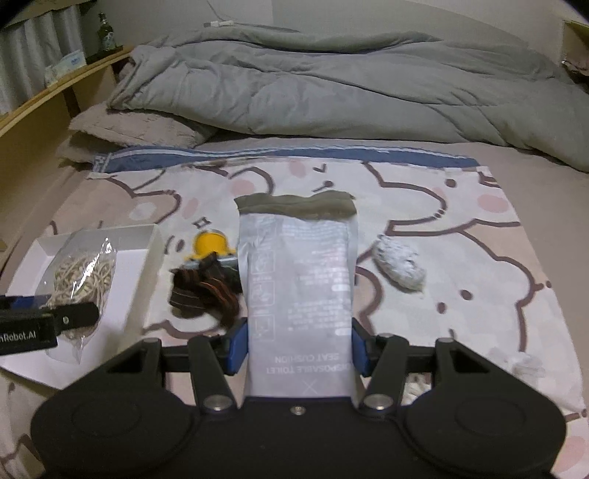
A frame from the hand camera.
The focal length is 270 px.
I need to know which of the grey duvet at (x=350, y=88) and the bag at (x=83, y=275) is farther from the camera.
The grey duvet.
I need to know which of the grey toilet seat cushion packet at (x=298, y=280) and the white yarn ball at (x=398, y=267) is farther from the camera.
The white yarn ball.
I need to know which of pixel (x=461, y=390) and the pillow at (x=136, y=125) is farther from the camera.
The pillow at (x=136, y=125).
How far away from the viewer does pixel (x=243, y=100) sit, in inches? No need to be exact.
About 23 in.
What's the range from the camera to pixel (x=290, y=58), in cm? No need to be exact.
About 65 cm.
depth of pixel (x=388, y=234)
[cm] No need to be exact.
About 39 cm.
